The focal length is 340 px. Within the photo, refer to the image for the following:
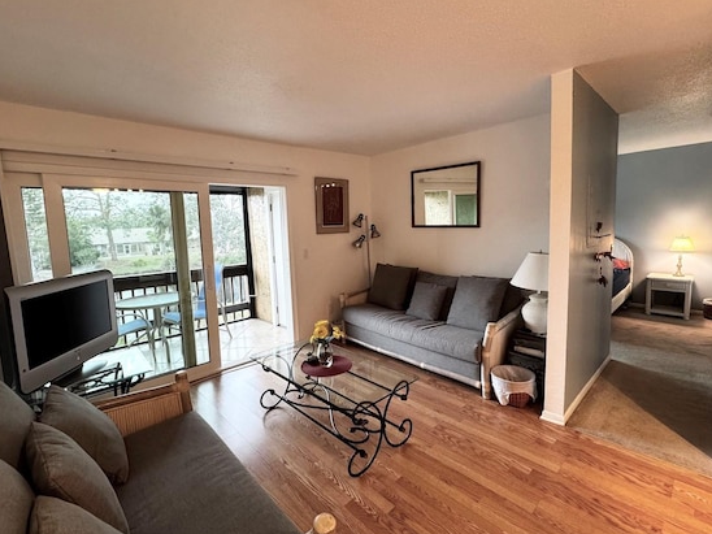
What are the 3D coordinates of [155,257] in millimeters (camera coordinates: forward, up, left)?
(3095, 87, 1837)

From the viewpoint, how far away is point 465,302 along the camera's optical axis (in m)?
3.31

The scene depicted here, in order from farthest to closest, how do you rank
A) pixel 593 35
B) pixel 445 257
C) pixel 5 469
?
pixel 445 257, pixel 593 35, pixel 5 469

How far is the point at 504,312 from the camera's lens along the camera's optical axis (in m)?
3.21

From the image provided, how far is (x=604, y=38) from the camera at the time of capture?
1.73 metres

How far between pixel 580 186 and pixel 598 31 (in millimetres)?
964

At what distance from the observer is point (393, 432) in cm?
241

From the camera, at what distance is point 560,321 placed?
234cm

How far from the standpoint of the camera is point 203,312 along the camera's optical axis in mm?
3416

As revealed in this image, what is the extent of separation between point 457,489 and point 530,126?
3.00 meters

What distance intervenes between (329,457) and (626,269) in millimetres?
5160

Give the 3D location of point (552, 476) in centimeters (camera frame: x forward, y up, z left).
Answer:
(197, -118, -111)

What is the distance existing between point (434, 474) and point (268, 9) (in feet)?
8.21

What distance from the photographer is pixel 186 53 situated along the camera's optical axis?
5.67ft

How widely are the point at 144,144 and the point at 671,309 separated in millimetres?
6750

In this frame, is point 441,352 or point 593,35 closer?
point 593,35

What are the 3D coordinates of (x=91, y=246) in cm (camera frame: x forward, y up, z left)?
(273, 17, 214)

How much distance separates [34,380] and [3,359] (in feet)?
2.41

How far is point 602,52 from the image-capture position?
189cm

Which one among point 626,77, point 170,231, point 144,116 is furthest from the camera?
point 170,231

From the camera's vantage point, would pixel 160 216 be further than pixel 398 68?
Yes

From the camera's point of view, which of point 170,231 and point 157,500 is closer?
point 157,500

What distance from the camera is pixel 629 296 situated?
523cm
